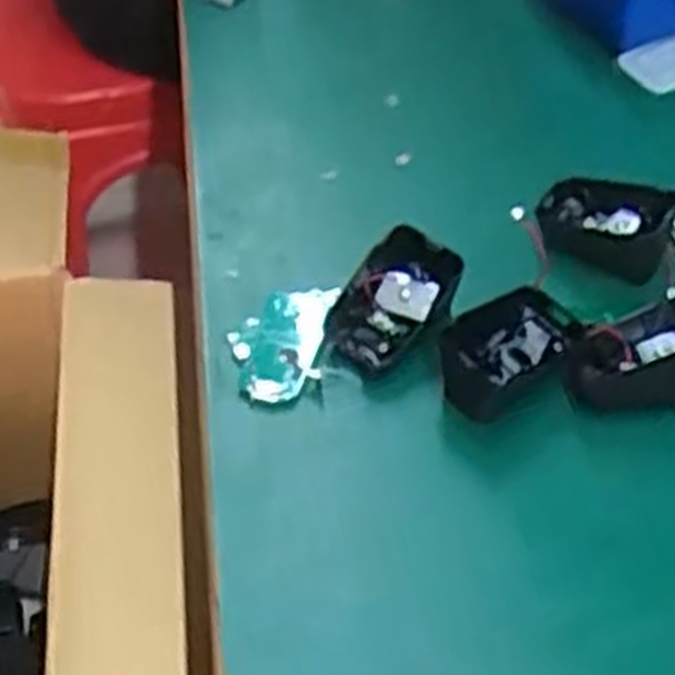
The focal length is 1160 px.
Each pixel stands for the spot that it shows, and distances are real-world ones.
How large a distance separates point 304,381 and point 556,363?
0.120 m

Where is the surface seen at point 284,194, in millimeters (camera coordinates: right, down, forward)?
(-29, -78, 634)

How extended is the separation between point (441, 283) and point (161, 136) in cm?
63.7

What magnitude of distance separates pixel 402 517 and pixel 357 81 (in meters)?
0.296

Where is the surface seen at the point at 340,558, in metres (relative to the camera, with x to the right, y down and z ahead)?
(0.001, 0.096, 0.500)

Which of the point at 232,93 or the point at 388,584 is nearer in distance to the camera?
the point at 388,584

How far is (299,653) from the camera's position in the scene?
0.469 metres

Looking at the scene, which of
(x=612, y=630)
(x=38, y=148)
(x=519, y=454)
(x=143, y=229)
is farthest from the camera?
(x=143, y=229)

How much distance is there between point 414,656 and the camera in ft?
1.537

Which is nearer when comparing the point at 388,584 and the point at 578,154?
the point at 388,584

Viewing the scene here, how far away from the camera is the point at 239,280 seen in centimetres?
59.9

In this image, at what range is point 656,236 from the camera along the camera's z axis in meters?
0.589

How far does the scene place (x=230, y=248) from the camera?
2.006 ft

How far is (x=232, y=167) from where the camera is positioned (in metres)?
0.645

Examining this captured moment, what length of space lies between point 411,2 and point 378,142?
0.147 metres

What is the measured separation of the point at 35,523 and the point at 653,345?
1.879ft

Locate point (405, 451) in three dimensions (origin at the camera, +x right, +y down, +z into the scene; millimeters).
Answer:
(31, 53, 532)

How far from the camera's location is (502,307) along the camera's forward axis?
55.8cm

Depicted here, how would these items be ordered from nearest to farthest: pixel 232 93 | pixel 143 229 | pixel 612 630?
pixel 612 630 < pixel 232 93 < pixel 143 229

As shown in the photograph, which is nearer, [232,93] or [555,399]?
[555,399]

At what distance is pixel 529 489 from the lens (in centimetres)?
52.2

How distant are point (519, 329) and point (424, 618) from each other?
0.154 metres

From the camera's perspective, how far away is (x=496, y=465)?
530mm
